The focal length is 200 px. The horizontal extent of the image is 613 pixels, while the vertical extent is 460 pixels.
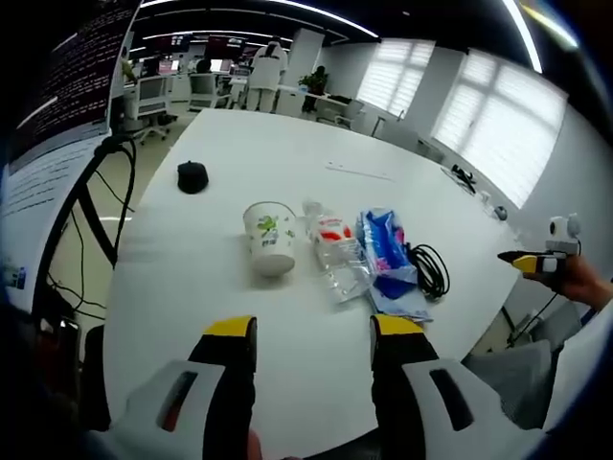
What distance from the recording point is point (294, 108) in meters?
2.87

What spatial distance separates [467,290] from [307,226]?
15.87 inches

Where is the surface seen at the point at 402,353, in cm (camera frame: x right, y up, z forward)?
(3.5, -4.8, 6.2)

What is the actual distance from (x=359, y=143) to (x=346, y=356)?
3.192 ft

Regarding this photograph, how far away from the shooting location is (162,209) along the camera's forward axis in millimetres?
277

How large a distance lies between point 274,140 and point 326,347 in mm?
627

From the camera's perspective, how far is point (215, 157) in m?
0.45

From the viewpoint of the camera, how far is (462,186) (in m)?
1.27

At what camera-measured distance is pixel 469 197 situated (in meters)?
1.09

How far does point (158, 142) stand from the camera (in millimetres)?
1869

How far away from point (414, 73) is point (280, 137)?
372.6cm

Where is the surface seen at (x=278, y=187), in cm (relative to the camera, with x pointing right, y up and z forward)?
(-7.5, 8.8, 42.1)

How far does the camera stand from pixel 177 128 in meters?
2.28

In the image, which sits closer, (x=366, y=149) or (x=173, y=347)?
(x=173, y=347)

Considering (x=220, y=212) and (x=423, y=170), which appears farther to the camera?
(x=423, y=170)

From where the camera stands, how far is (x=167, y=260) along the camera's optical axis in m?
0.22

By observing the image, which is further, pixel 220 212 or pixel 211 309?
pixel 220 212
